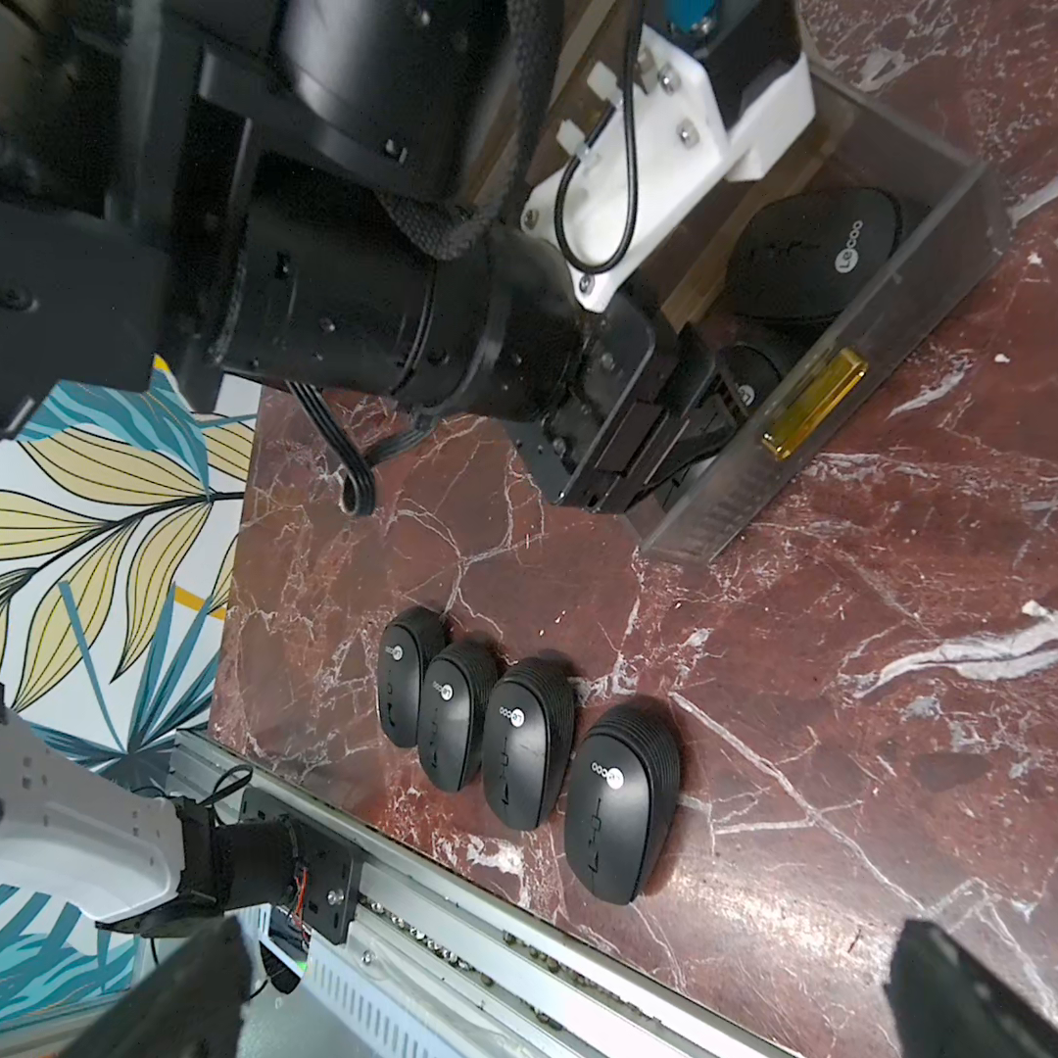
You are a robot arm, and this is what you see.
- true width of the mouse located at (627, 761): 2.3 inches
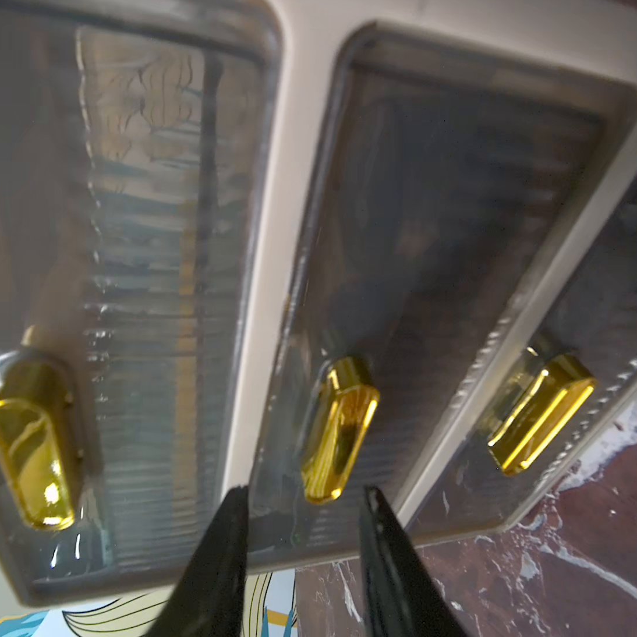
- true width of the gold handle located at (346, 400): 0.6 inches
